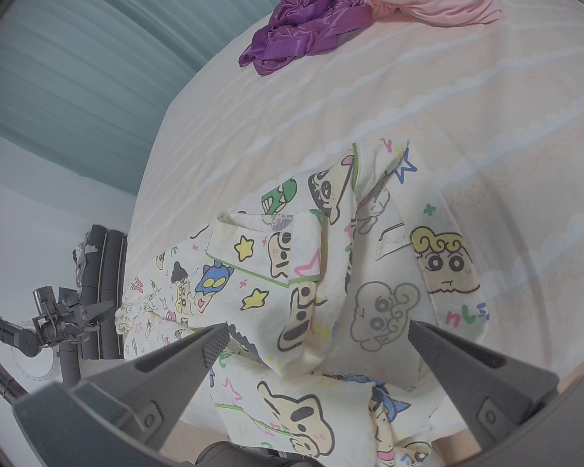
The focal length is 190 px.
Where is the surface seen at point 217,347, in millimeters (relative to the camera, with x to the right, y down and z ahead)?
(-36, 53, 80)

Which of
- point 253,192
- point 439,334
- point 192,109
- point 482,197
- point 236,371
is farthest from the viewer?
point 192,109

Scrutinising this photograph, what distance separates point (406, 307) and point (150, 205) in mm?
584

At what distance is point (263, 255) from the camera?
0.512 feet

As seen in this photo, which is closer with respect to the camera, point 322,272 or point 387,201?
point 322,272

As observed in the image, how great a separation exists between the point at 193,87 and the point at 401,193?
1.021 meters

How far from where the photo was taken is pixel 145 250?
39.5cm

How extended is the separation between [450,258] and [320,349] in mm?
91

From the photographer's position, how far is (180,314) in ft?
0.653

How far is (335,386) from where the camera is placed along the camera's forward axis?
7.6 centimetres

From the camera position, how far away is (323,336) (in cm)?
9.6

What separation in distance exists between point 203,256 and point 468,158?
253mm

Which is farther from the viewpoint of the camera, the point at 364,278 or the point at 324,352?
the point at 364,278

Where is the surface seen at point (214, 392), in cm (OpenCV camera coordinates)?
(-7.3, 14.2, 13.7)

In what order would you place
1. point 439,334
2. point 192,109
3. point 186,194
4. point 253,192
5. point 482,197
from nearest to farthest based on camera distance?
point 439,334 → point 482,197 → point 253,192 → point 186,194 → point 192,109

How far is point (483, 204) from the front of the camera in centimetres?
8.3

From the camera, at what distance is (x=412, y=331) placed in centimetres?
7.7

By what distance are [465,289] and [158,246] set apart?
1.460 feet

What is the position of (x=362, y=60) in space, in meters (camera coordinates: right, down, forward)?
(0.081, -0.216, 0.175)

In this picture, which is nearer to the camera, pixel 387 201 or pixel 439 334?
pixel 439 334

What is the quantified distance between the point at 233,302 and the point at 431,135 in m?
0.203

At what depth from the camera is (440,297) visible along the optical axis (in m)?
0.085

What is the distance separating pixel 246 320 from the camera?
0.404 feet
